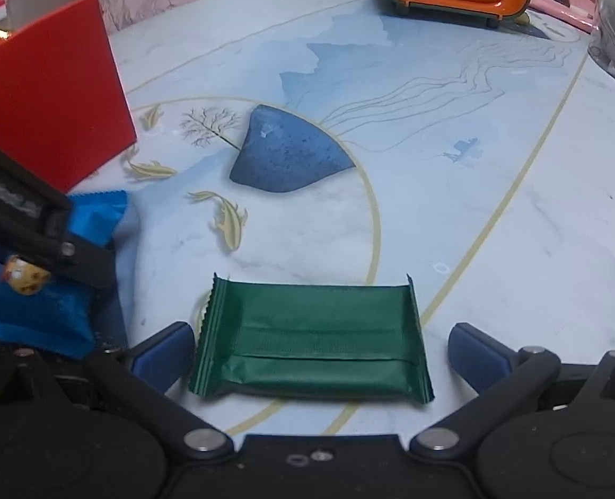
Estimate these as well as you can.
The camera depth at the spot at pixel (x=94, y=241) is 16.1 cm.
The spot at pixel (x=59, y=285) sits 13.3 cm from the camera.
In the real scene, the spot at pixel (x=94, y=241) and the spot at pixel (x=268, y=28) are separated by 31.0 cm, point to point.
Seen from the camera, the spot at pixel (x=576, y=220) lies at a depth of 19.2 cm.
